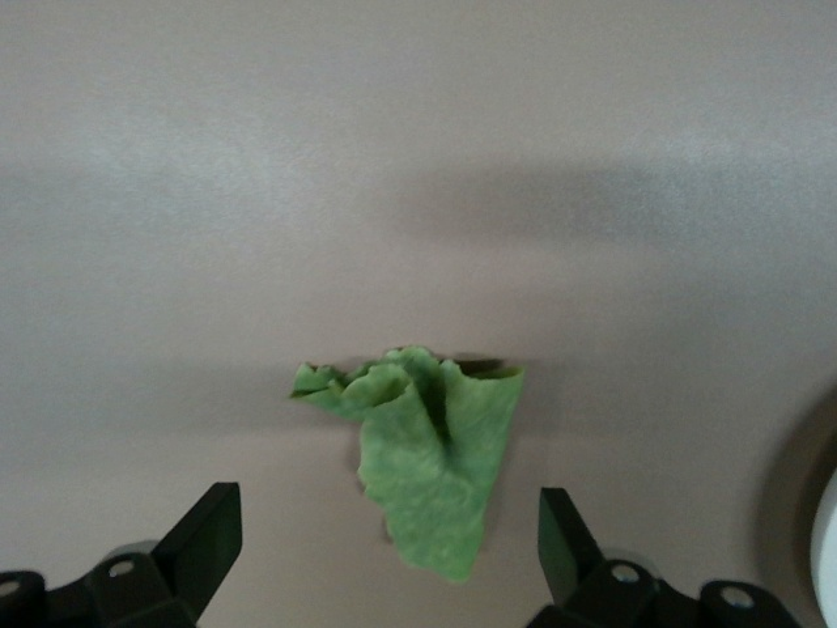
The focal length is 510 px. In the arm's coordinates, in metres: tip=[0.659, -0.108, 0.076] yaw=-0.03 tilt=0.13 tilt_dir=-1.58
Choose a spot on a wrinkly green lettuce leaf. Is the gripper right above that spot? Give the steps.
Wrinkly green lettuce leaf: at (434, 421)
Spot straight below the gripper: (398, 429)
Gap right in the picture ≈ 0.016 m
Gap up in the picture ≈ -0.001 m
Picture right, in the arm's axes = (cos(yaw), sin(yaw)) = (cos(-0.03), sin(-0.03)) = (1.000, -0.030)
Picture up, in the arm's axes = (-sin(yaw), cos(yaw)) = (0.030, 1.000)
Move = gap right × picture right + gap up × picture up = 0.016 × (1.000, -0.030) + (-0.001) × (0.030, 1.000) = (0.016, -0.001) m
Goal = tip + move = (0.659, -0.108) + (0.016, -0.001) = (0.675, -0.109) m
Length of the move = √(0.016² + (-0.001)²) = 0.016 m
Lined up (within 0.02 m)? 0.016 < 0.02, so yes
